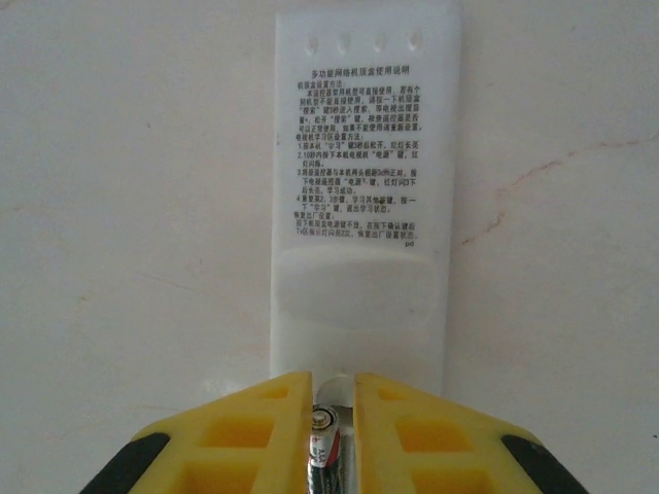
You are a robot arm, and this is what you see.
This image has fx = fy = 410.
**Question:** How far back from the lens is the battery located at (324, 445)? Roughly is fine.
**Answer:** 10 cm or so.

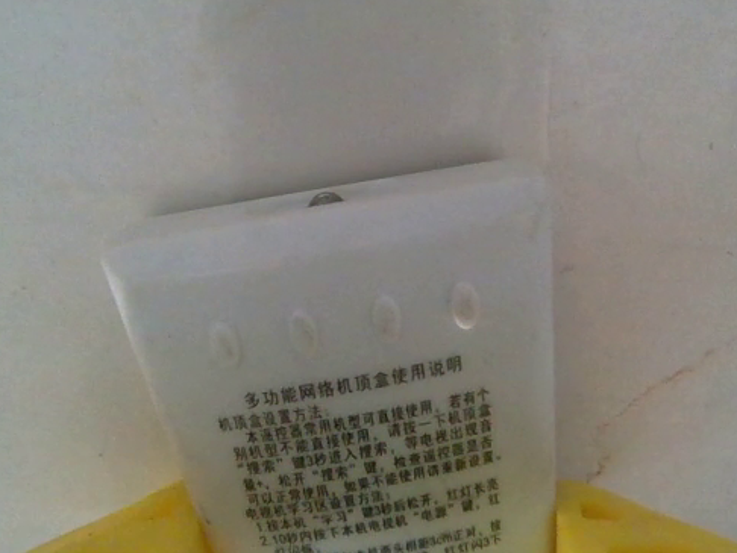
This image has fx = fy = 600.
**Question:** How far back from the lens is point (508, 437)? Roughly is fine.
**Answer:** 7 cm or so.

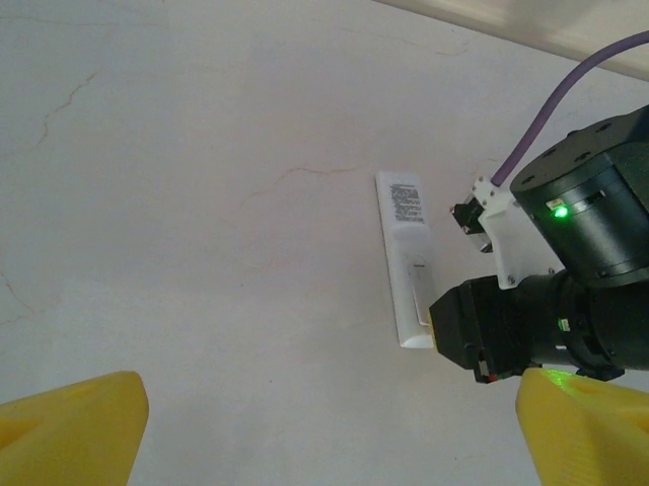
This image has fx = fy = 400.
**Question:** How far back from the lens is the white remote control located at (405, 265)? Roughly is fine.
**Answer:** 38 cm or so.

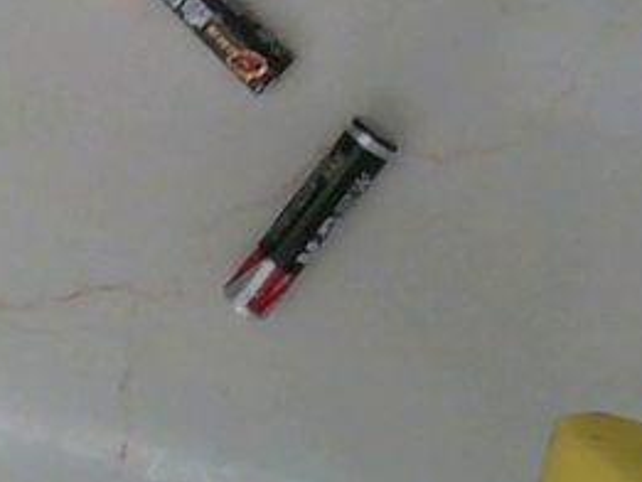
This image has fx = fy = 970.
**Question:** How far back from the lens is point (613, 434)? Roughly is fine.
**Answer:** 9 cm or so.

